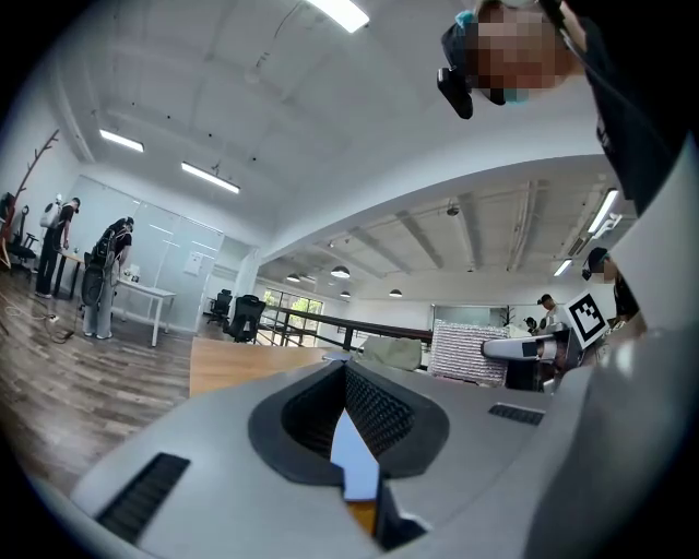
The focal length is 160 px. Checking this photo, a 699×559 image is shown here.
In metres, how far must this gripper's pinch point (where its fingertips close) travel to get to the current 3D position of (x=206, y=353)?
0.693

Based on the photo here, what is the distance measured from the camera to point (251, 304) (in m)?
2.296

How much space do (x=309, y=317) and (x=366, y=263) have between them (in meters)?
4.203

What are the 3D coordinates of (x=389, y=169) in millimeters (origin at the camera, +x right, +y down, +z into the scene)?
(467, -1196, 1564)

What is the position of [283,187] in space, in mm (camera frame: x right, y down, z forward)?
(-1355, -1988, 3137)

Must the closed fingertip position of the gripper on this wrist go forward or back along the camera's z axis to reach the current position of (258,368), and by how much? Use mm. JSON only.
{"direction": "forward", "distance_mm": 397}

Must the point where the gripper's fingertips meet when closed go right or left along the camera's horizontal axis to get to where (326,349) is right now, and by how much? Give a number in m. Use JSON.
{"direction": "left", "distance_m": 0.144}

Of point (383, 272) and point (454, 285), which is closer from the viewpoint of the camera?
point (454, 285)

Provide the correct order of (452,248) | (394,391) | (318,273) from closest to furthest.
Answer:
1. (394,391)
2. (452,248)
3. (318,273)

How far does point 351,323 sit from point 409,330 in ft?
1.633

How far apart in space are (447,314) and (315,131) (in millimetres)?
6432

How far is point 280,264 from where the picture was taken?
18.527 ft

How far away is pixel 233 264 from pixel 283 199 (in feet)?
7.606

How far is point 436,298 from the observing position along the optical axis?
517.0 centimetres

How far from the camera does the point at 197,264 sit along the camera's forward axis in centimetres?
268.2

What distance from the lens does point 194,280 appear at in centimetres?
266.0

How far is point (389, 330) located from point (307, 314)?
105.8cm

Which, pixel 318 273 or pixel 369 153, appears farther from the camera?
pixel 318 273

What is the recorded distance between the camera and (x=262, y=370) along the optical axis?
495 mm

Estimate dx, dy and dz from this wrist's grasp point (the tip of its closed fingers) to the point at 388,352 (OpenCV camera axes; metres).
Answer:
(0.202, 0.313, 0.661)

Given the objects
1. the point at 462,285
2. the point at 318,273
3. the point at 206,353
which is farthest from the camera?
the point at 318,273

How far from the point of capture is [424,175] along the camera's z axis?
123.7cm

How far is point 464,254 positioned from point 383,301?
3.072 m

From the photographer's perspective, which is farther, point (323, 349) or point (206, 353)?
point (323, 349)

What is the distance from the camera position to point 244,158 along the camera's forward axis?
239.4cm

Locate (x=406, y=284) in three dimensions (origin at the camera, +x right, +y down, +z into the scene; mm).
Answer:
(2234, 188, 5865)

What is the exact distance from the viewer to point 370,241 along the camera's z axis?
14.163 feet
